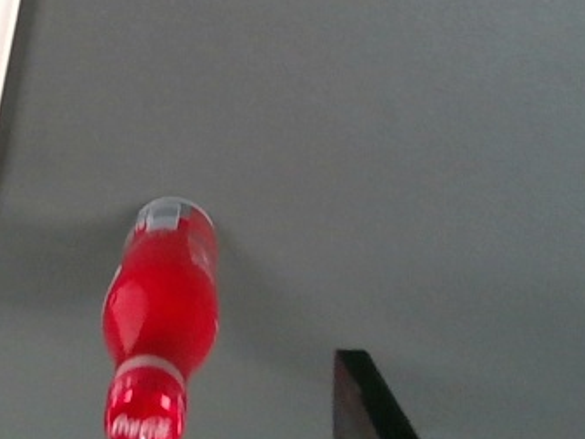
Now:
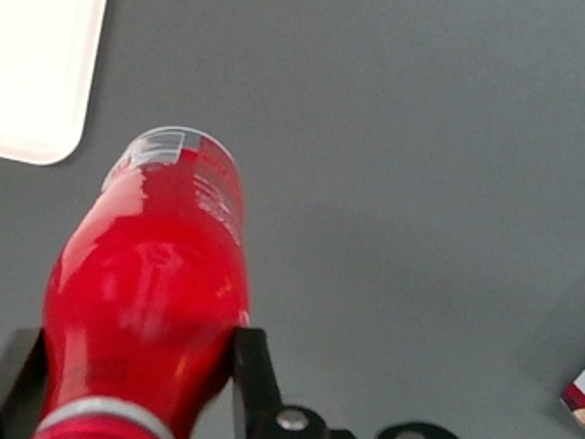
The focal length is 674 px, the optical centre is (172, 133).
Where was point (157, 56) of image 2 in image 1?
[88, 93]
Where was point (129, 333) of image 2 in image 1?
moved
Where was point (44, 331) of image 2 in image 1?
on the gripper
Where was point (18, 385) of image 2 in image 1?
on the gripper
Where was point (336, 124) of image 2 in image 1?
[326, 193]
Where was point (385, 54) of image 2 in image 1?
[395, 102]
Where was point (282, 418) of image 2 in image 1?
on the gripper
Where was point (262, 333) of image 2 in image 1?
on the gripper
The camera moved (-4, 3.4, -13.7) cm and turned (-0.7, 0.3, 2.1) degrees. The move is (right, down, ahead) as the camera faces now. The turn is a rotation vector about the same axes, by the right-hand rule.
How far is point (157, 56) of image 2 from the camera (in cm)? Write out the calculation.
Same point in image 1: (88, 93)
Lens distortion: small
With the camera's turn undone = (88, 93) rotated by (0.7, -0.3, -2.1) degrees = (83, 88)
Disparity in x = 83 − 157 = -74 px
Pixels from centre = 83 − 172 = -89 px
Depth = (focal length × move right − pixels from centre × move ahead) ÷ disparity = (674 × (-4) − (-89) × (-13.7)) ÷ (-74) = (-2696 − 1219.3) ÷ (-74) = -3915.3 ÷ (-74) = 52.9 cm
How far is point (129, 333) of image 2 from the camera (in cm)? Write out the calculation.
Same point in image 1: it moved, so can't triangulate
Depth by eye ≈ 13.0 cm
